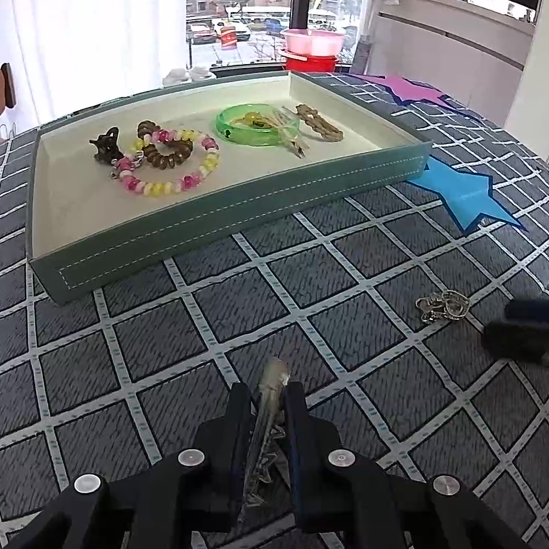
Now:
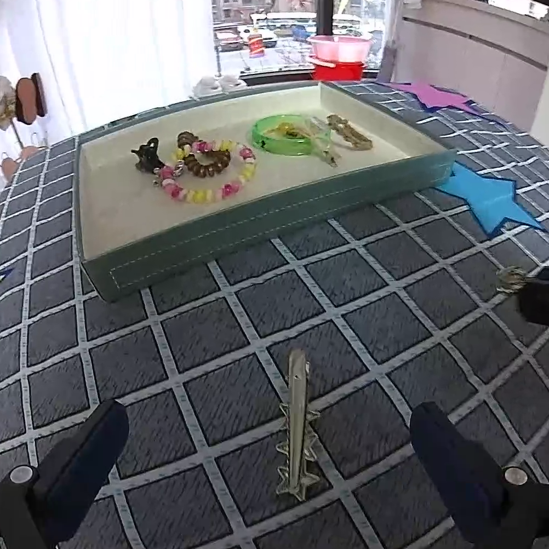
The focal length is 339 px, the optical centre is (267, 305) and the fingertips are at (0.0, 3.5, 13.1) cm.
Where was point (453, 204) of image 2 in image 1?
[427, 198]
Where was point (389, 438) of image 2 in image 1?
[361, 452]
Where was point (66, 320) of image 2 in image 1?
[17, 323]
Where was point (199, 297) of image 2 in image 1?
[154, 298]
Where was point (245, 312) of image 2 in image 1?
[202, 314]
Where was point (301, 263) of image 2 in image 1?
[263, 261]
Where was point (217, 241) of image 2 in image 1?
[174, 237]
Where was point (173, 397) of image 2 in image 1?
[126, 409]
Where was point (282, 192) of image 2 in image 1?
[244, 183]
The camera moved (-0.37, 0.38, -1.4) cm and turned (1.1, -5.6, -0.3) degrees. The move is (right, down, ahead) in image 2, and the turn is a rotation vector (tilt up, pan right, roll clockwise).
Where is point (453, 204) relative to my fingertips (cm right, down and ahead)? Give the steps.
Match in image 1: (427, 198)
Lens distortion: too large to triangulate
Depth ≈ 23.6 cm
Right of the camera ≈ 15.0 cm
Down from the camera ≈ -8.2 cm
From the fingertips = (right, down, depth) − fingertips = (15.0, -8.2, 23.6) − (0.0, 3.5, 13.1) = (15.0, -11.7, 10.5) cm
Would the fingertips close on that exact spot? no
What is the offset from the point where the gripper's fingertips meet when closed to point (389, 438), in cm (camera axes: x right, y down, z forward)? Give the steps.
Match in image 1: (361, 452)
Lens distortion: noticeable, but triangulation still works here
Without the rotation = (361, 452) rotated by (-1.1, 5.6, 0.3) degrees = (398, 465)
Parallax in y = 465 − 438 = 27 px
Pixels from centre = 465 − 305 = 160 px
Depth = (focal length × move down − pixels from centre × move ahead) / parallax = (339 × 0.38 − 160 × (-1.4)) / 27 = (128.82 − (-224)) / 27 = 352.82 / 27 = 13.1 cm
Right of the camera ≈ 5.2 cm
Down from the camera ≈ 5.7 cm
From the fingertips = (right, down, depth) − fingertips = (5.2, 5.7, 13.1) − (0.0, 3.5, 13.1) = (5.2, 2.2, 0.0) cm
Would the fingertips close on that exact spot? no
